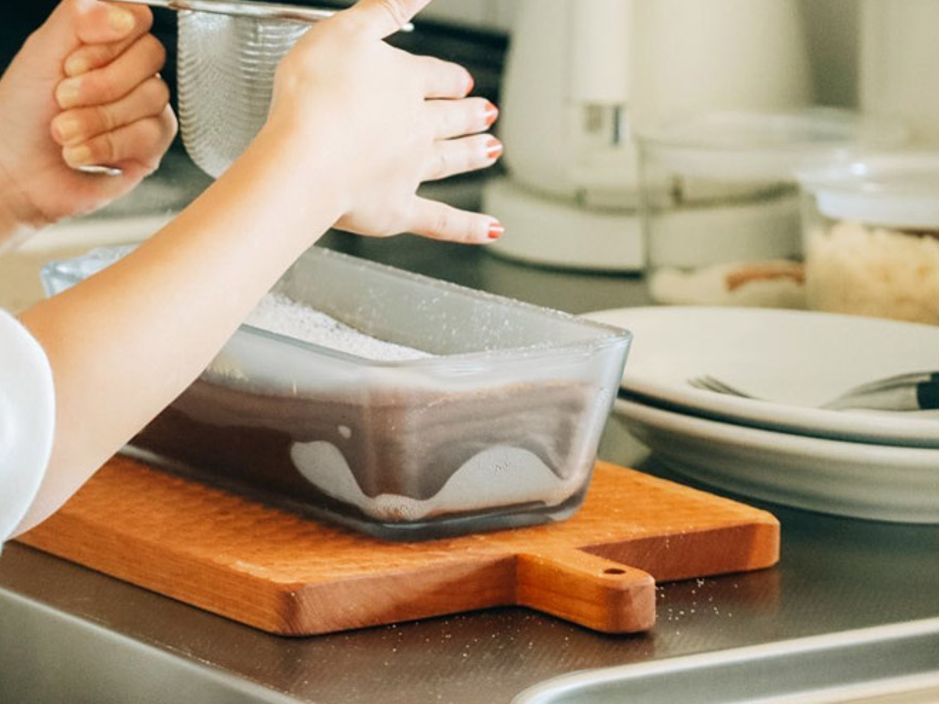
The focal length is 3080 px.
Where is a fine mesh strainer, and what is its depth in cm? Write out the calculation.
Position in the image: (224, 69)
Endpoints: (198, 166), (244, 0)
Span in pixels = sqrt((244 - 198)**2 + (166 - 0)**2) = 172 px
True span ~ 7.2 cm
Depth = focal length * true span / span in pixels = 3080 * 7.2 / 172 = 128.9 cm
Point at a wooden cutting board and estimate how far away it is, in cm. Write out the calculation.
Position in the image: (401, 576)
Endpoints: (24, 542), (777, 553)
Span in pixels = sqrt((777 - 24)**2 + (553 - 542)**2) = 753 px
True span ~ 29.4 cm
Depth = focal length * true span / span in pixels = 3080 * 29.4 / 753 = 120.3 cm
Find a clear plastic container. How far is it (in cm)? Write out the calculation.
Position in the image: (398, 411)
Endpoints: (47, 287), (607, 411)
Span in pixels = sqrt((607 - 47)**2 + (411 - 287)**2) = 574 px
True span ~ 22.7 cm
Depth = focal length * true span / span in pixels = 3080 * 22.7 / 574 = 121.8 cm
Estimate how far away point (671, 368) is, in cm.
140.5
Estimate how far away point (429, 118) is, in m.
1.222
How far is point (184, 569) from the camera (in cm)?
119.1
